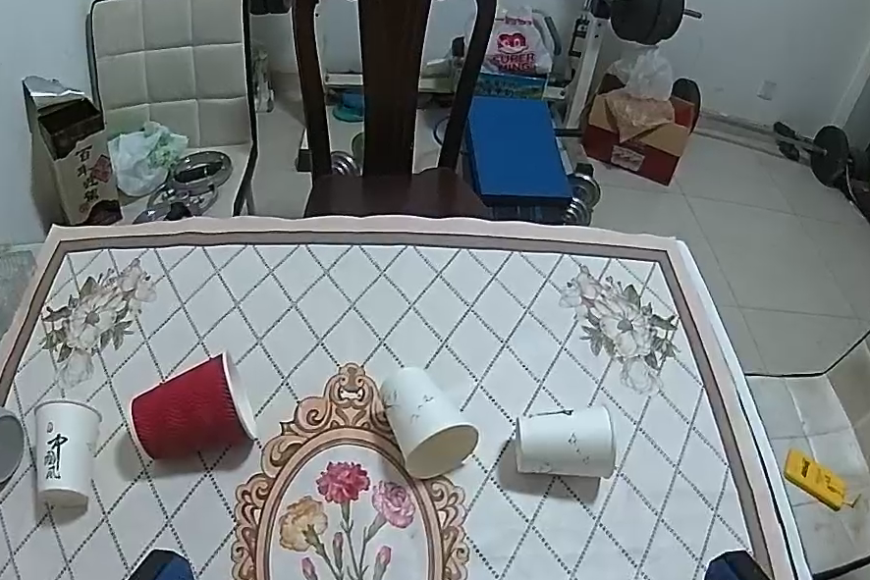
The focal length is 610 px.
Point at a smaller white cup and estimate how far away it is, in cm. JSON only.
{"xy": [570, 444], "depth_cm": 54.9}
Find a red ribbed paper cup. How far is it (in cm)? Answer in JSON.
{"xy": [199, 408], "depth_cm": 51.1}
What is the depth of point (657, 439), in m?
0.63
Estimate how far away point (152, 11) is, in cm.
109.6
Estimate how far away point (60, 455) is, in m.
0.48
